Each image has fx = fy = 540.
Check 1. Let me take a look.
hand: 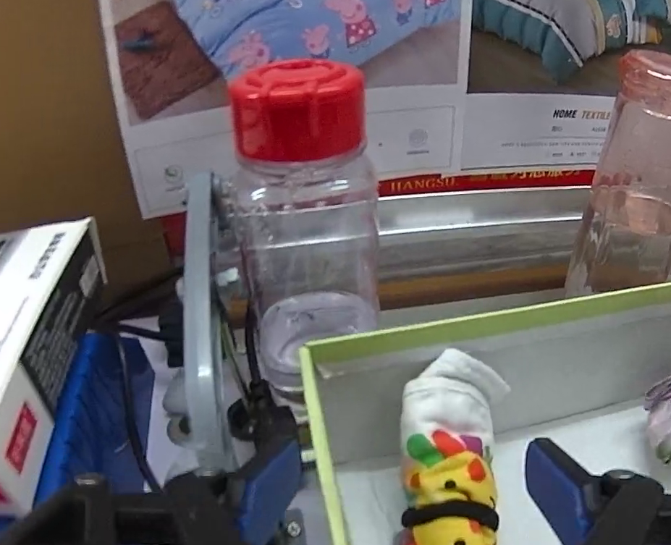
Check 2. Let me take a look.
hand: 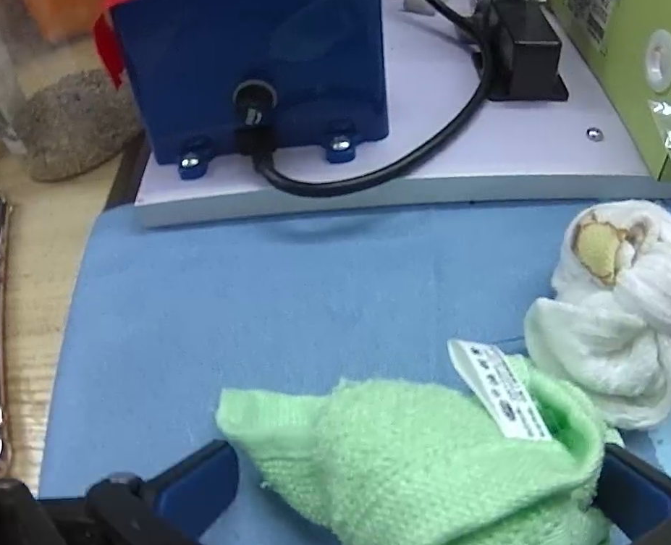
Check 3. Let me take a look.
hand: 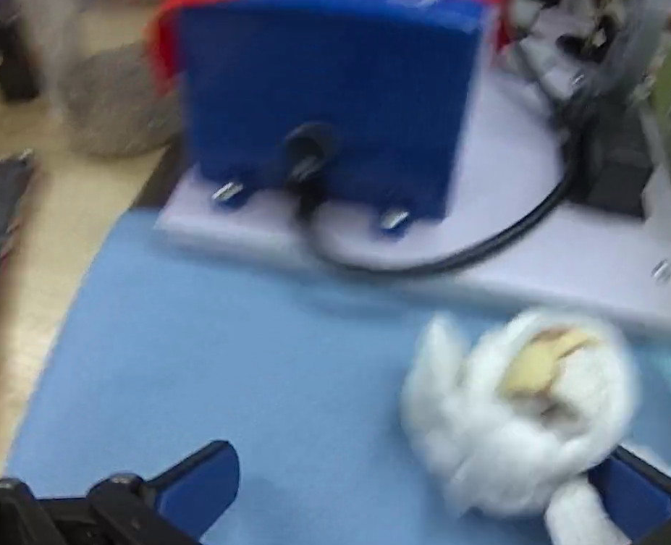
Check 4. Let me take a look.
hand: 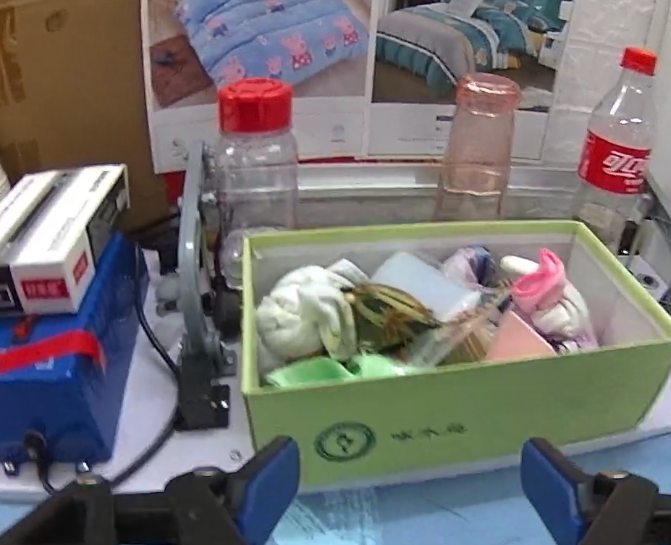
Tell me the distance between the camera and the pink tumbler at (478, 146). 41.3 centimeters
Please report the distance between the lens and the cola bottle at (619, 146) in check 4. 40.2 centimeters
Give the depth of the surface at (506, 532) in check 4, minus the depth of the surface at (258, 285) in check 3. 10.4 centimeters
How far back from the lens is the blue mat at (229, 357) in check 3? 18.0 centimeters
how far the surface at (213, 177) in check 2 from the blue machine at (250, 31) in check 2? 6.3 centimeters
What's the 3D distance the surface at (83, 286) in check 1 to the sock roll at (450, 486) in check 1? 20.0 centimeters
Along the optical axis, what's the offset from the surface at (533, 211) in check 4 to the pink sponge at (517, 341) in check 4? -13.8 centimeters
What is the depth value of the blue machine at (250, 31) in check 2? 17.4 centimeters
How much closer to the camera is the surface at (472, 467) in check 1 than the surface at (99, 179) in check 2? 4.9 centimeters
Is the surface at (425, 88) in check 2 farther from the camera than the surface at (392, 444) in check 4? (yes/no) No
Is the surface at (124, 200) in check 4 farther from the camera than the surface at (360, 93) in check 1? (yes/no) Yes
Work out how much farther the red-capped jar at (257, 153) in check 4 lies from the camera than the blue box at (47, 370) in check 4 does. 10.1 centimeters
